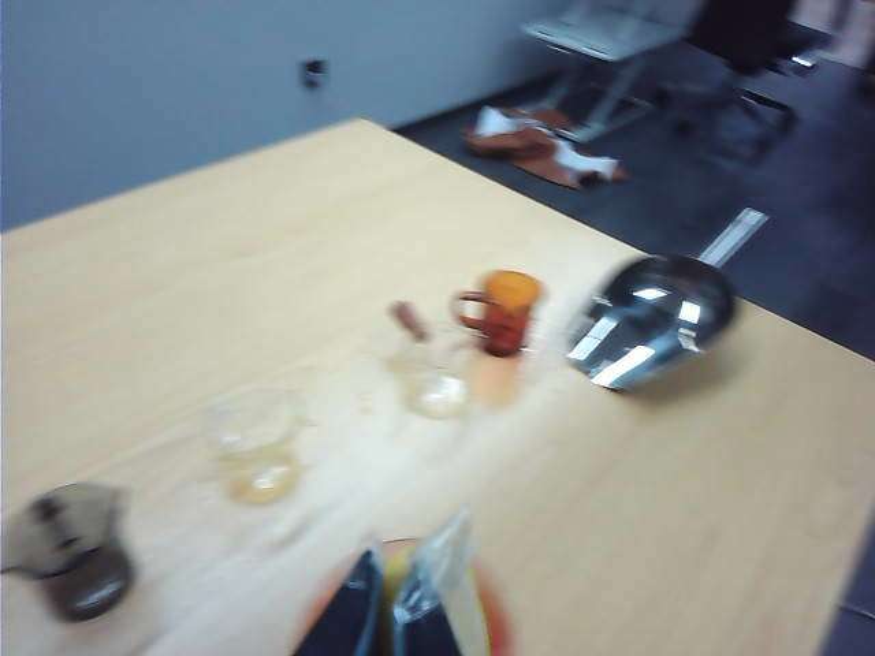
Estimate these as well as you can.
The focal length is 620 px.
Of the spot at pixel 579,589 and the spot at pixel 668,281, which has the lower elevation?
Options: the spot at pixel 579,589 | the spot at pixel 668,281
the spot at pixel 579,589
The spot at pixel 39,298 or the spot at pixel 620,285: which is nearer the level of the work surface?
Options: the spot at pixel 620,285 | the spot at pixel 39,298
the spot at pixel 39,298
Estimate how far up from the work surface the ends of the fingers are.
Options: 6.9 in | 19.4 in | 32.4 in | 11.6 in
11.6 in
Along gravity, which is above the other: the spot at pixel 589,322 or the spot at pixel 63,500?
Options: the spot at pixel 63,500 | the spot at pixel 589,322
the spot at pixel 63,500
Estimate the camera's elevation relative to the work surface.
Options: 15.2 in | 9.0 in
15.2 in
